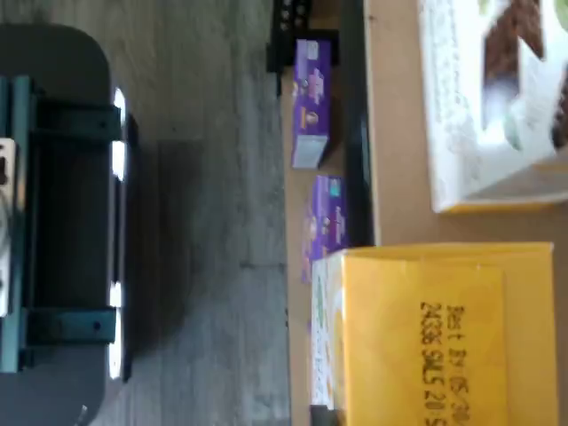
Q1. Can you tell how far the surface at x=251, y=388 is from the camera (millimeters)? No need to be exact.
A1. The camera is 956mm from the surface at x=251, y=388.

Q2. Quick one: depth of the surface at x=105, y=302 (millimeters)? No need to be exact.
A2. I'd say 641mm.

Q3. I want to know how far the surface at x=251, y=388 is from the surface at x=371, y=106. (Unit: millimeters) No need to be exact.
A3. Around 771mm.

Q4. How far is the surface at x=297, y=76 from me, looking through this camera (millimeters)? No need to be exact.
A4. It's about 770mm away.

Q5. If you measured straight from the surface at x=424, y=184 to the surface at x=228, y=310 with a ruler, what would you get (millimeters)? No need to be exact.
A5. About 745mm.

